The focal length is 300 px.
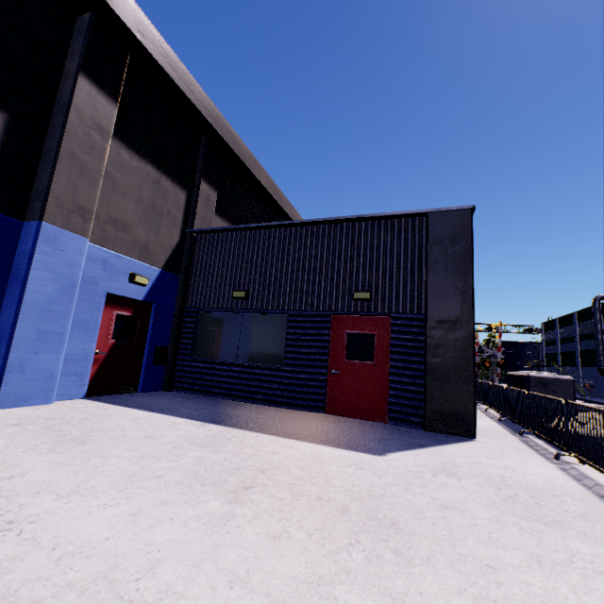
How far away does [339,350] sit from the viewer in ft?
25.2

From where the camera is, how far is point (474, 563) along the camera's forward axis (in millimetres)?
2191

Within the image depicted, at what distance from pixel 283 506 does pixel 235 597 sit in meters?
1.12

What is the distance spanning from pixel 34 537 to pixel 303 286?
22.2ft

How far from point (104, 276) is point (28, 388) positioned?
2777 mm

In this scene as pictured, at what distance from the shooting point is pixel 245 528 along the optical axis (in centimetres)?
240

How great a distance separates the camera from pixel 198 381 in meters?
8.84

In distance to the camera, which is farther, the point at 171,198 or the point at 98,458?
the point at 171,198

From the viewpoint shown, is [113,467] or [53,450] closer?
[113,467]

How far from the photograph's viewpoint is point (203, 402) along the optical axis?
7.69m

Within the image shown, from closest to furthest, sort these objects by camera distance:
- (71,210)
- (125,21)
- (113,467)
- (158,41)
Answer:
1. (113,467)
2. (71,210)
3. (125,21)
4. (158,41)

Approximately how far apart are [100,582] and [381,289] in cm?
684

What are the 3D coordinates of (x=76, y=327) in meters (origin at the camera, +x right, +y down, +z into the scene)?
(-5.00, 0.58, 6.71)

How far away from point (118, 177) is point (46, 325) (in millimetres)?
3943

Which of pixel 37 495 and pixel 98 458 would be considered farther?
pixel 98 458

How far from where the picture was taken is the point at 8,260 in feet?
19.0

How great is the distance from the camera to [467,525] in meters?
2.73

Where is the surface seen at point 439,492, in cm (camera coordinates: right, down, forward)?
(155, 214, 340)

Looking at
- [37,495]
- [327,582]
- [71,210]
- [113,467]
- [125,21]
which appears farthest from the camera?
[125,21]

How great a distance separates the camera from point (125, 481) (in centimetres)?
301

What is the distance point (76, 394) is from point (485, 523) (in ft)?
25.6

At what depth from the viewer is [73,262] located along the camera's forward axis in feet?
21.1

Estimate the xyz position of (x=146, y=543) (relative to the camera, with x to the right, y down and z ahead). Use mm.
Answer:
(-1087, 1689, 2115)
